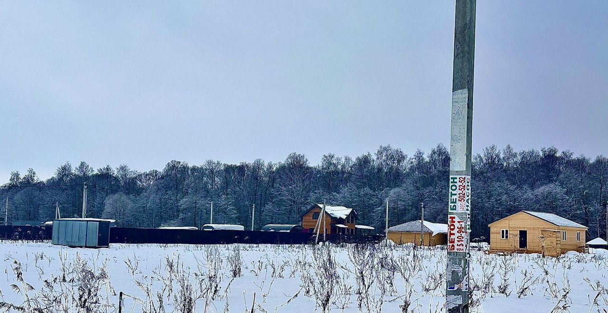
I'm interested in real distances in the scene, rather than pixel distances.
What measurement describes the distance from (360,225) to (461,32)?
59003mm

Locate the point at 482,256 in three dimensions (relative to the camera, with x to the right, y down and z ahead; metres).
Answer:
(8.27, 4.63, 24.25)

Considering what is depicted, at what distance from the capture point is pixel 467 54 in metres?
3.64

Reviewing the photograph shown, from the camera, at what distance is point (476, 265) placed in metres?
16.5

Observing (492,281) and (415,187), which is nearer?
(492,281)

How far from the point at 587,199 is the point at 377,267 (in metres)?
56.6

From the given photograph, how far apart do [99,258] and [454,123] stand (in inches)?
641

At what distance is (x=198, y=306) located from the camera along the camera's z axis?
733 cm

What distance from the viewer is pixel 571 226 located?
33312 mm

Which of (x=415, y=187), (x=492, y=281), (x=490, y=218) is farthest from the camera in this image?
(x=415, y=187)

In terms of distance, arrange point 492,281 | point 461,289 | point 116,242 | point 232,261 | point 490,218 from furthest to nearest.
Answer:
point 490,218 > point 116,242 > point 232,261 > point 492,281 > point 461,289

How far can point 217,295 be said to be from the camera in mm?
7746

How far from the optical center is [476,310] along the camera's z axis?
682 cm

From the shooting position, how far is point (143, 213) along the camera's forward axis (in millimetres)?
76438

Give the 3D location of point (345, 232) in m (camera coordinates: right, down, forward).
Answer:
(4.75, 8.71, 59.88)

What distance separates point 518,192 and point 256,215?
1398 inches

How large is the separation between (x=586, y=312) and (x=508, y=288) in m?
2.66

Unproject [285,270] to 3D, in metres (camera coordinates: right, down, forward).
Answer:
(-0.46, 2.81, 12.89)

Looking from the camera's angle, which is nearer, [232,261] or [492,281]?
[492,281]

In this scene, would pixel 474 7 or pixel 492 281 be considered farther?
pixel 492 281

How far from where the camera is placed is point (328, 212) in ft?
199

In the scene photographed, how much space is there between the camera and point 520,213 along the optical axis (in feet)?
109

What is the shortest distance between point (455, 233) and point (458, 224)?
66 millimetres
